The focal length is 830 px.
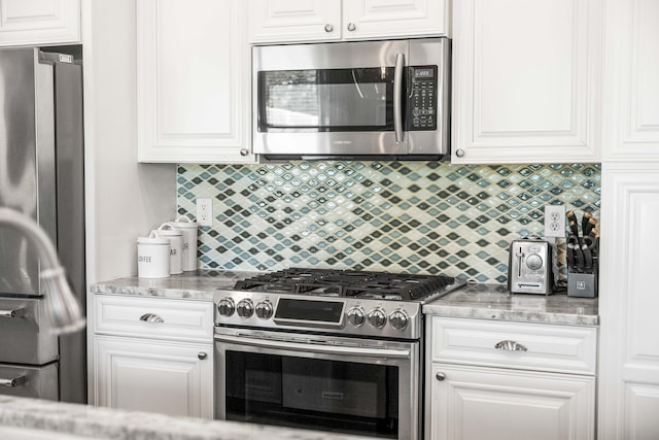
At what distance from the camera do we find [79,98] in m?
3.38

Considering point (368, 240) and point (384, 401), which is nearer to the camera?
point (384, 401)

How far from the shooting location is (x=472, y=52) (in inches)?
122

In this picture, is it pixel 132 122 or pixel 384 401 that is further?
pixel 132 122

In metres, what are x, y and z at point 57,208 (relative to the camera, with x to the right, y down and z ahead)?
(-1.08, -0.04, 3.29)

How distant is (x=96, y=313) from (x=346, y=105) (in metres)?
1.34

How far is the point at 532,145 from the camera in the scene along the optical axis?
3.03 metres

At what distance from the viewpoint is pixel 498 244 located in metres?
3.44

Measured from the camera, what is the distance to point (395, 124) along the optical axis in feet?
10.4

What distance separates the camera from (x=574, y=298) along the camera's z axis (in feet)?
10.1

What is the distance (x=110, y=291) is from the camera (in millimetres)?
3369

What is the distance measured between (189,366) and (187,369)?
16 millimetres

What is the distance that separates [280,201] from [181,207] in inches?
20.7

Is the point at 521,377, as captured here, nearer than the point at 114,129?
Yes

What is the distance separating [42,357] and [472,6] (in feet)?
7.02

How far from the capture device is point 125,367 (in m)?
3.38

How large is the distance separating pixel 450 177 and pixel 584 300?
78 centimetres

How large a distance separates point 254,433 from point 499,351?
63.6 inches

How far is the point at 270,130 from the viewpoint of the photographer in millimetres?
3363

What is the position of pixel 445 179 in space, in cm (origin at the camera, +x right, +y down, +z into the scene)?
(49, -17, 350)

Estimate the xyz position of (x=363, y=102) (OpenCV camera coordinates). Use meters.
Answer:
(0.13, -0.46, 3.22)
